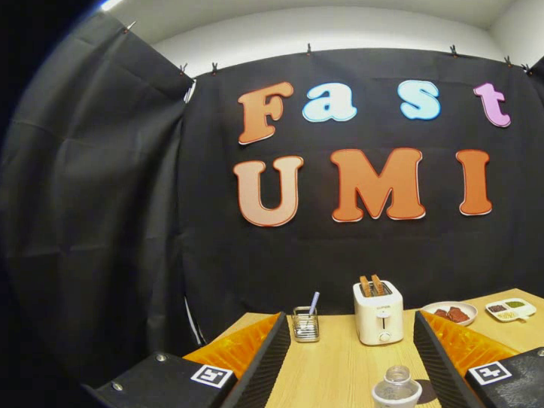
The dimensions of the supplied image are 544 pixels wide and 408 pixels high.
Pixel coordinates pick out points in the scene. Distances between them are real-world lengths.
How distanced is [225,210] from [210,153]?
11.43 inches

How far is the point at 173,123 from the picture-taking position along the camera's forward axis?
1085 mm

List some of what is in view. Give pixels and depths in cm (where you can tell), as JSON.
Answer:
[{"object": "clear bottle", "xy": [398, 375]}, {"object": "dark round coaster", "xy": [428, 391]}, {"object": "white dish", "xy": [511, 310], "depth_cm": 37.8}, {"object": "wooden table", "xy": [330, 399]}, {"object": "wire holder", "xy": [305, 324]}, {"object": "white toaster", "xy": [378, 312], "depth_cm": 45.9}]

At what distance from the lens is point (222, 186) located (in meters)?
0.991

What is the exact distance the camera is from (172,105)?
110.8cm

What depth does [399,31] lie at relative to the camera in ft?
3.383

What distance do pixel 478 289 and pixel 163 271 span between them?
1192 mm

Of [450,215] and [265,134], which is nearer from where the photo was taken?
[450,215]

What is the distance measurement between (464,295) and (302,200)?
28.65 inches

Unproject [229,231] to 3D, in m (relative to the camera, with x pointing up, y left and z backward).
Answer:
(-0.118, 0.168, -0.952)

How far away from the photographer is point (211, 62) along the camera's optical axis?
51.31 inches

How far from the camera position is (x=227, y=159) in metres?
1.005

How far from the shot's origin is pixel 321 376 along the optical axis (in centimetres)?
36.8

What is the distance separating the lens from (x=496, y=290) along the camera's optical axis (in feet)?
1.913

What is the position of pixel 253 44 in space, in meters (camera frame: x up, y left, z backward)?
(1.145, 0.222, -1.270)

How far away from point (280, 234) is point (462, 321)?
0.677m

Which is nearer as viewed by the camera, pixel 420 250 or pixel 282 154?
pixel 420 250
